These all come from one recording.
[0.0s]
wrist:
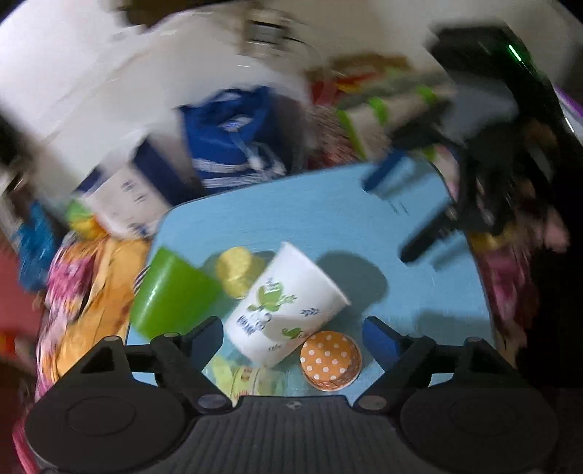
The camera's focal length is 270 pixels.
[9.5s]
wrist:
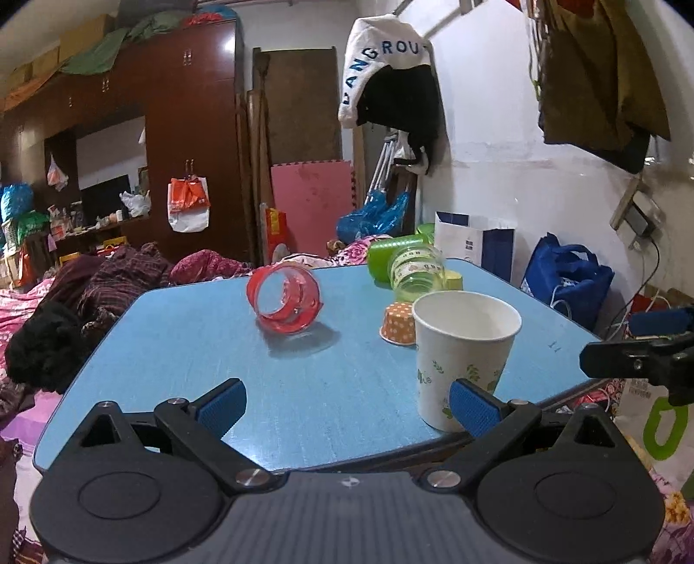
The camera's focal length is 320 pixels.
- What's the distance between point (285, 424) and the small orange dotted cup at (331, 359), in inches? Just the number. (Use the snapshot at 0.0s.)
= 5.4
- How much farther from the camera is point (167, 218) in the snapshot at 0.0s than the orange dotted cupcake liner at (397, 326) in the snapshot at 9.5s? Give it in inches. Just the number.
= 2.4
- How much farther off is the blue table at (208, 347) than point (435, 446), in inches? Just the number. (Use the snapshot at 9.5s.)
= 4.4
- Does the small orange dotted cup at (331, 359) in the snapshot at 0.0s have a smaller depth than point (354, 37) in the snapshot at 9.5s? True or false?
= True.
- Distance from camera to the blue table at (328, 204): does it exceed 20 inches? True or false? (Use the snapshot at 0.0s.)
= False.
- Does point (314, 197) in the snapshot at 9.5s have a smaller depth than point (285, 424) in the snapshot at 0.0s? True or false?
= False.
